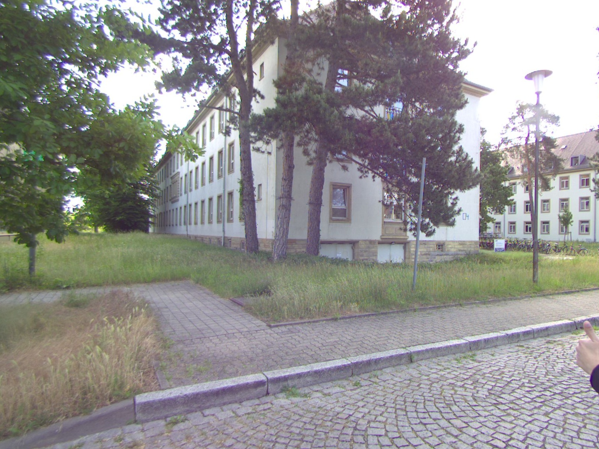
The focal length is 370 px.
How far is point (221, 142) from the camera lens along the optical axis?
29.3 meters

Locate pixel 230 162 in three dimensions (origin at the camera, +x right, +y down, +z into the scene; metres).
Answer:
(-5.10, -4.41, 27.99)

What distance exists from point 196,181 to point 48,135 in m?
33.4

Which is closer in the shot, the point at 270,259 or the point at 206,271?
the point at 206,271

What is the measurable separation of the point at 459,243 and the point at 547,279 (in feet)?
57.9

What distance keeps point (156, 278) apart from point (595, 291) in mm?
11548

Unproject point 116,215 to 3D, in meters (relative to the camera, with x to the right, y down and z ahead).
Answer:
(-20.72, -0.94, 43.31)

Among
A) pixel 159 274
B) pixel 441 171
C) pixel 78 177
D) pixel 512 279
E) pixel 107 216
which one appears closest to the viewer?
pixel 78 177

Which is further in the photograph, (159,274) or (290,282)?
(159,274)

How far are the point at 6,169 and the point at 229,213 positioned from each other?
23.8 metres

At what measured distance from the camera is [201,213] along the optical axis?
35.7 m

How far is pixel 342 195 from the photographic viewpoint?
24349 millimetres

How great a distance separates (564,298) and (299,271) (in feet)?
19.9

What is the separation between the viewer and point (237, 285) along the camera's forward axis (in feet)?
26.2

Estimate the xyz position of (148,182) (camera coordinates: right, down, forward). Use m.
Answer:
(-19.63, -5.30, 49.72)

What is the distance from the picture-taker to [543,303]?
732 centimetres

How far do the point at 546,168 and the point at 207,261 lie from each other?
65424mm

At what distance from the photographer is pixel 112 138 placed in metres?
4.89

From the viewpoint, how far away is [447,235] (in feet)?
85.3

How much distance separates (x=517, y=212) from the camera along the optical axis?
213 ft

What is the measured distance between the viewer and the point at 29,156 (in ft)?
14.0

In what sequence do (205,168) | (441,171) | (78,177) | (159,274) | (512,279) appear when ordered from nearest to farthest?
(78,177) < (512,279) < (159,274) < (441,171) < (205,168)

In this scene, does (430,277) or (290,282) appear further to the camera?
(430,277)
